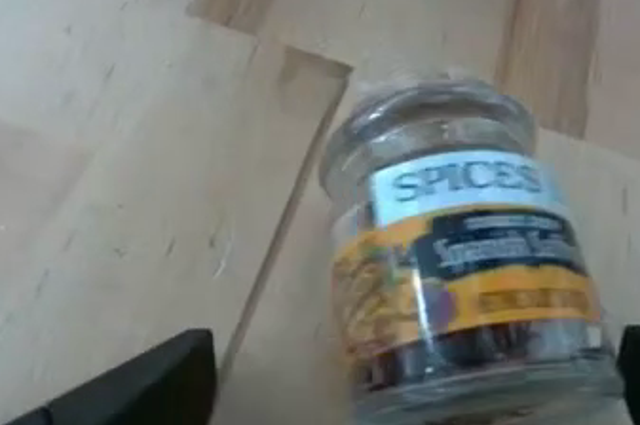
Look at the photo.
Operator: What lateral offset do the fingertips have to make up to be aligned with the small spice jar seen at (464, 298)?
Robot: 0.003 m to the right
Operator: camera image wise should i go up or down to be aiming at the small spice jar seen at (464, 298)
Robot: Up
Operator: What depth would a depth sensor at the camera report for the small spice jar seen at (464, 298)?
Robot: About 0.080 m
